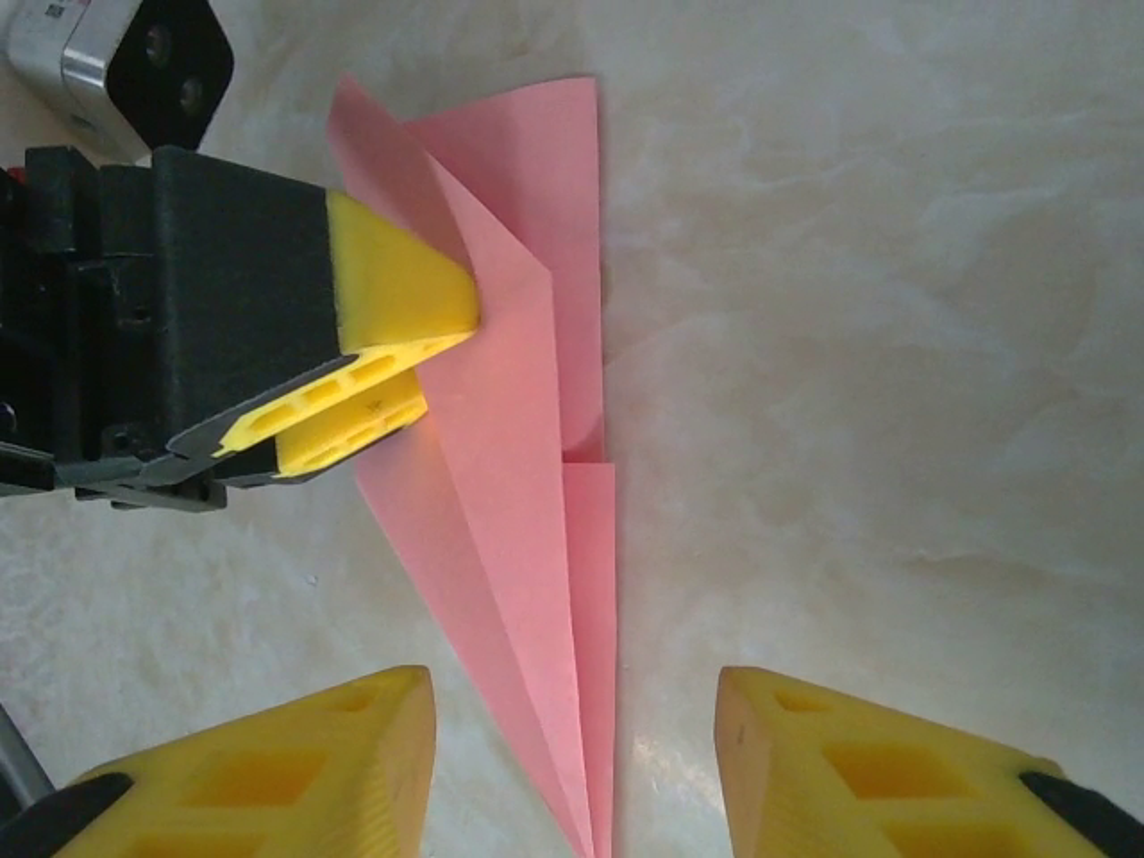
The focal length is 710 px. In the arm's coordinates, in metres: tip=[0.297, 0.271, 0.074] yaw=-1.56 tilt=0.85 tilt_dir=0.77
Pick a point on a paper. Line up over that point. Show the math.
Paper: pixel (503, 531)
Going straight down, the gripper lands at: (768, 640)
Gap right in the image ~ -0.058 m
Gap up in the image ~ 0.023 m
Image right, in the arm's axes = (cos(yaw), sin(yaw)) = (cos(-1.56), sin(-1.56)) = (0.011, -1.000)
Image up, in the arm's axes = (-sin(yaw), cos(yaw)) = (1.000, 0.011)
Move = gap right * image right + gap up * image up = -0.058 * (0.011, -1.000) + 0.023 * (1.000, 0.011) = (0.022, 0.058) m
Goal = tip + move = (0.297, 0.271) + (0.022, 0.058) = (0.319, 0.329) m
Distance to move = sqrt(0.022**2 + 0.058**2) = 0.062 m
Already lined up (within 0.02 m)? 0.062 >= 0.02, so no
